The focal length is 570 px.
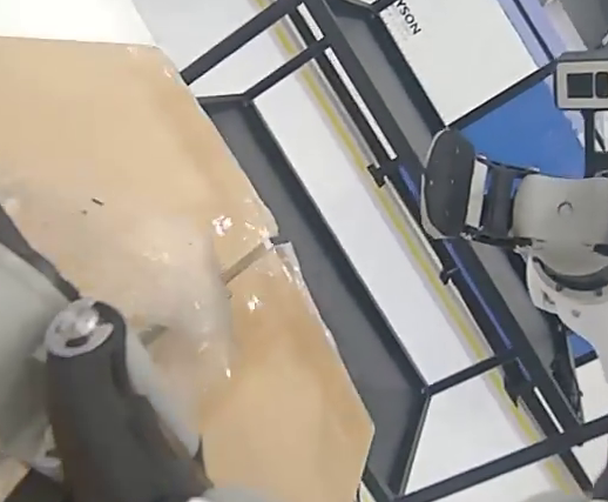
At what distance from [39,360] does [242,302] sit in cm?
17.5

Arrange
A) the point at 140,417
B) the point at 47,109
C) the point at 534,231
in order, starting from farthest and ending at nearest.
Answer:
1. the point at 534,231
2. the point at 47,109
3. the point at 140,417

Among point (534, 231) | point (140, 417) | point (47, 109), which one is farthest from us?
point (534, 231)

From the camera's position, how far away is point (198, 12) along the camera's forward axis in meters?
2.360

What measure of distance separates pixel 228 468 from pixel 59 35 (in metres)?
0.431

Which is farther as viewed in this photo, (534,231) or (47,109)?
(534,231)

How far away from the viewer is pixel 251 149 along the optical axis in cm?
119.5

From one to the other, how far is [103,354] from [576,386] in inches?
37.98

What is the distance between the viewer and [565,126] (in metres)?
2.655

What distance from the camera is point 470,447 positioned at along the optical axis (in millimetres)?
2511

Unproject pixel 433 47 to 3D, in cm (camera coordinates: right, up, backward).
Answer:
(67.4, 106.8, -281.2)

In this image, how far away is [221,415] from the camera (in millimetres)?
221

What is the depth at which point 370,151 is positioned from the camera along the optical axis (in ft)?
10.706

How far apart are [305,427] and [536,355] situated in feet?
2.170

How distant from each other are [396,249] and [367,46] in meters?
2.209

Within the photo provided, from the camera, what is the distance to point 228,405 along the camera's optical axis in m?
0.227

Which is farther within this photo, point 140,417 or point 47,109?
point 47,109

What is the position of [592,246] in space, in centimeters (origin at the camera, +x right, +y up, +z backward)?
(16.0, 0.1, -29.5)

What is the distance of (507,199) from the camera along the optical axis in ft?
1.026

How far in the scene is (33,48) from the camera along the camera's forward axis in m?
0.221

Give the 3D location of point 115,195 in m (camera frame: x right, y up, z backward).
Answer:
(-0.070, 0.021, -0.224)

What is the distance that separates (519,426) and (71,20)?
124.00 inches
